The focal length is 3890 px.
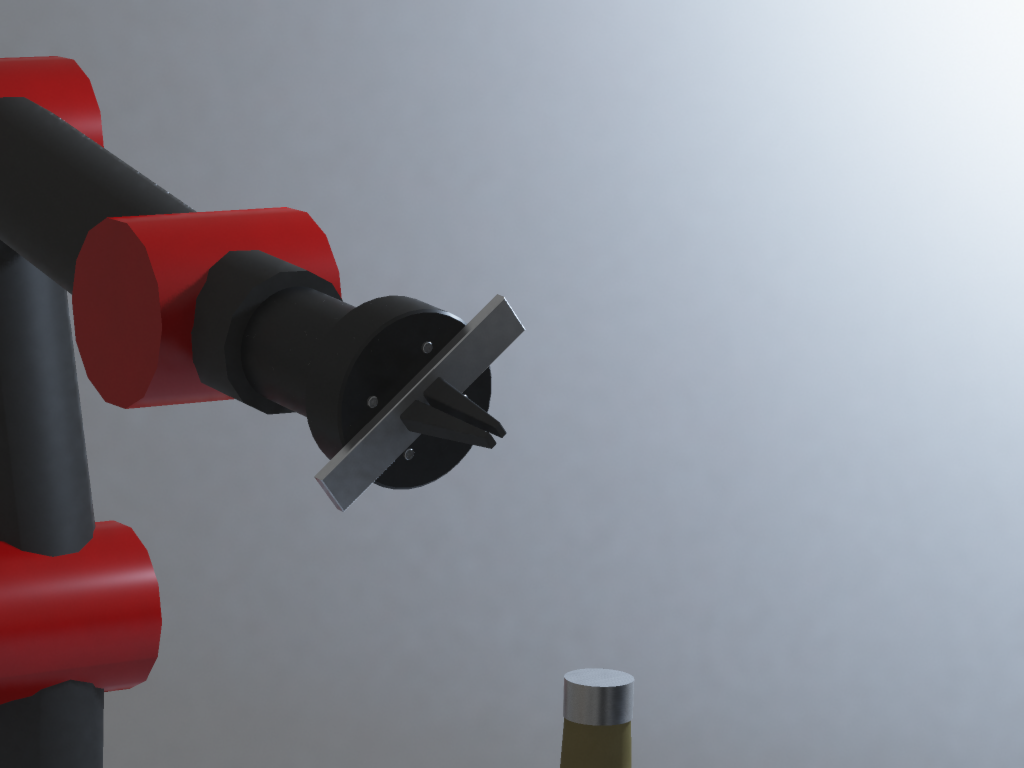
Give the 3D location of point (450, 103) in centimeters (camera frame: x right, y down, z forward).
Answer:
(-3.6, -16.5, 229.0)

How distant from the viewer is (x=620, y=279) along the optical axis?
2.256m

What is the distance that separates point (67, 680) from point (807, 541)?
47.6cm

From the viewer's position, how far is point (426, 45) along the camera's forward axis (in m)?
2.291

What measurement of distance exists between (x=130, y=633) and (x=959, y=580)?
1.624ft

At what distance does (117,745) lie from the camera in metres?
2.471

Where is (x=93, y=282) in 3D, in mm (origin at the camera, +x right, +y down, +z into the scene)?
(-192, -47, 1788)

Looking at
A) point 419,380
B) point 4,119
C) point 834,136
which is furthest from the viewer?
point 834,136

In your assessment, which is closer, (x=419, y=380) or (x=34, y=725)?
(x=419, y=380)

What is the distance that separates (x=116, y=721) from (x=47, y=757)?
0.501m

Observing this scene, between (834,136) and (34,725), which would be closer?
(34,725)

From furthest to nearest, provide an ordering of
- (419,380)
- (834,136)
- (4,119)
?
(834,136)
(4,119)
(419,380)

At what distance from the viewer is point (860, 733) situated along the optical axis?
2.229 meters

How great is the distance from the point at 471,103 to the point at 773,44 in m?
0.197

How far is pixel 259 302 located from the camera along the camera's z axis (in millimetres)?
1728

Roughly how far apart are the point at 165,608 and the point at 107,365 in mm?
673

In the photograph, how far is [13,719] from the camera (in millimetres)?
1964

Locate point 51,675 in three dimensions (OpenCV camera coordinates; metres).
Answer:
(-0.231, 0.146, 1.955)

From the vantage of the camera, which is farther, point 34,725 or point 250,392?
point 34,725

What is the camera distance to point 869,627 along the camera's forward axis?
7.270 ft

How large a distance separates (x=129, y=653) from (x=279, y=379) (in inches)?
12.53

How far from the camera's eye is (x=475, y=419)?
1628 mm

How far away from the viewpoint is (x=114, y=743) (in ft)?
8.110
